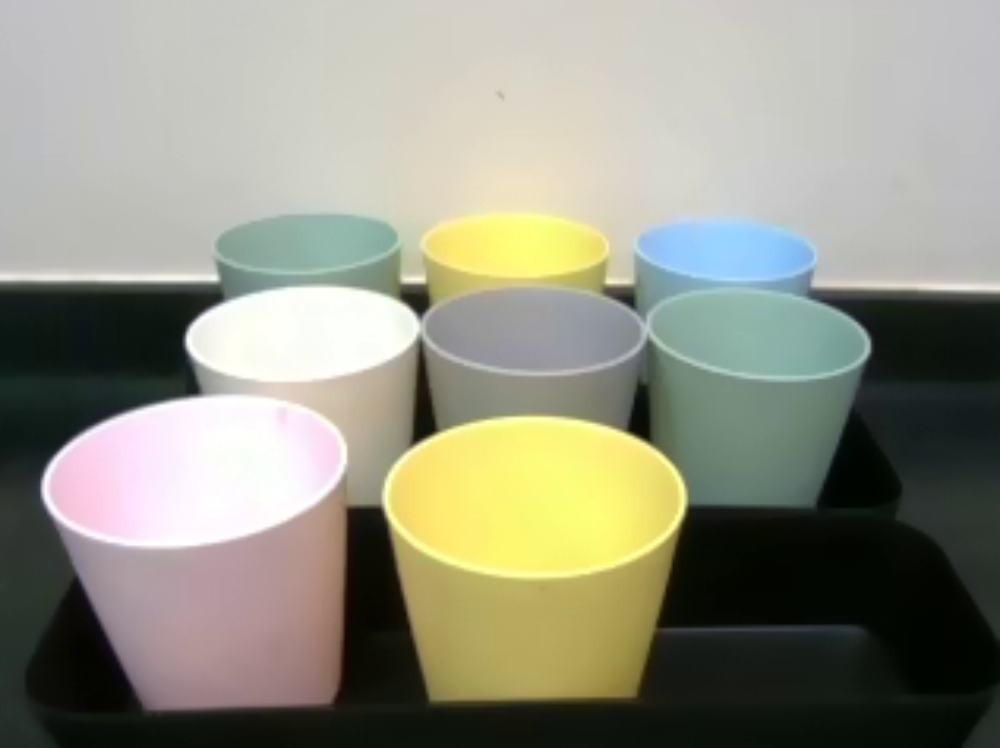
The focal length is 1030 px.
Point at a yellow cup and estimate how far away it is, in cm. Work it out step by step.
Position in the image: (537, 500)
Edge pixels: (532, 417), (539, 695)
Span in the image = sqrt((539 - 532)^2 + (695 - 417)^2) = 278 px
Actual span ≈ 7.6 cm
Depth = focal length * actual span / span in the image = 1030 * 7.6 / 278 = 28.2 cm
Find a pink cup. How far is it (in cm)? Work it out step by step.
Position in the image: (194, 490)
Edge pixels: (194, 399), (194, 708)
Span in the image = 708 - 399 = 309 px
Actual span ≈ 8.6 cm
Depth = focal length * actual span / span in the image = 1030 * 8.6 / 309 = 28.7 cm
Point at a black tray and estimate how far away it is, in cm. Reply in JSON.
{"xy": [824, 670], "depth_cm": 33.7}
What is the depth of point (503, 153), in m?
0.454
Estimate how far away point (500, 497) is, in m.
0.287
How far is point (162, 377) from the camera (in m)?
0.479
